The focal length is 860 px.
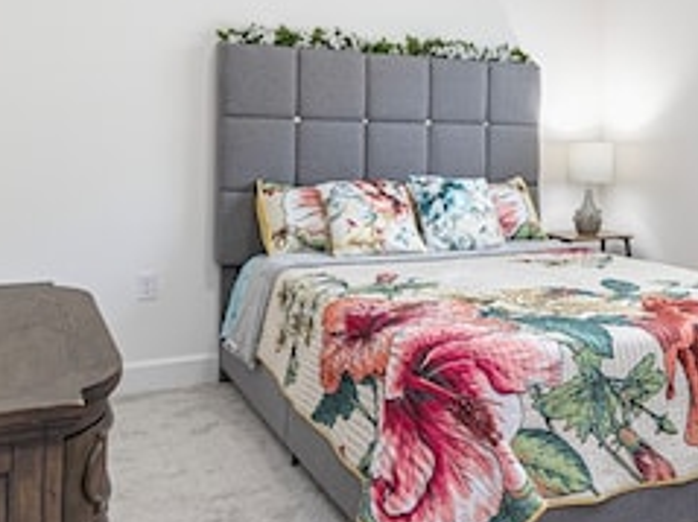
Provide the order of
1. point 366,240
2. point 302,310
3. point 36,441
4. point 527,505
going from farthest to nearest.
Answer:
point 366,240 > point 302,310 > point 527,505 > point 36,441

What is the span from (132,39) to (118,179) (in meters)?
0.59

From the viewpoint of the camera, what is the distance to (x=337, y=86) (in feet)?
12.9

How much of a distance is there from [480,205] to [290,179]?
33.5 inches

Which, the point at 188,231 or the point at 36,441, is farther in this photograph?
the point at 188,231

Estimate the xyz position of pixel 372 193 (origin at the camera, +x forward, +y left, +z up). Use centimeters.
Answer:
(374, -11, 30)

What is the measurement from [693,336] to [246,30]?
8.10ft

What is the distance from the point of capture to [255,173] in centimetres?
386

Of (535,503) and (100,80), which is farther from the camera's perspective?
(100,80)

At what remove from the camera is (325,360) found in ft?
8.57

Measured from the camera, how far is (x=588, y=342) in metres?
2.17

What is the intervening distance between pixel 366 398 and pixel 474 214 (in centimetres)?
165

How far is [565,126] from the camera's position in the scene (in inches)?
180

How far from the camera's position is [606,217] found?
181 inches

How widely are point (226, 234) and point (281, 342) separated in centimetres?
94

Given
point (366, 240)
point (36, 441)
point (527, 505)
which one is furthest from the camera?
point (366, 240)

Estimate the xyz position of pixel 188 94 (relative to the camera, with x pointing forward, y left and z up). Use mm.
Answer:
(3884, 681, 743)

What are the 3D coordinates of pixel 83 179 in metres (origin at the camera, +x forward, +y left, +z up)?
(3.77, 1.06, 0.36)

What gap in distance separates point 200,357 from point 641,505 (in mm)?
2283

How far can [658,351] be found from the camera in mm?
2212

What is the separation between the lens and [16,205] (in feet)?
12.1

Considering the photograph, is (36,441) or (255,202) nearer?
(36,441)

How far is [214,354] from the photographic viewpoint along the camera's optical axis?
13.3 ft
